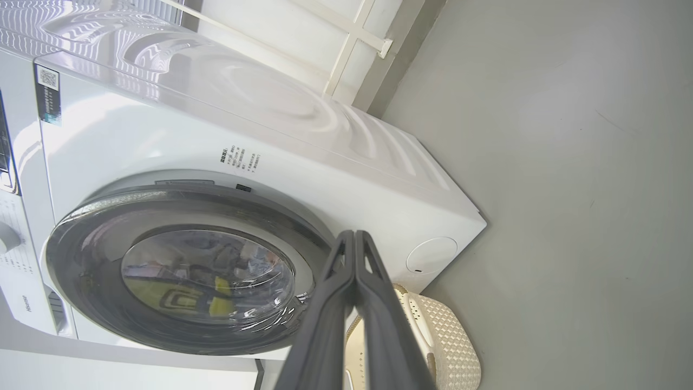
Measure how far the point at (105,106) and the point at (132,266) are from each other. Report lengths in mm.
Just about 281mm.
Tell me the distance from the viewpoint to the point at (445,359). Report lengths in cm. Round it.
35cm.
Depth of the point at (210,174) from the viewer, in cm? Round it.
Roughly 33cm from the viewpoint.
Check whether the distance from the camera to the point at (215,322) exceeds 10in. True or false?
true
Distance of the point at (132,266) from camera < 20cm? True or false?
false
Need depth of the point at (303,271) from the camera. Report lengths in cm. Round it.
Somewhere near 43cm.
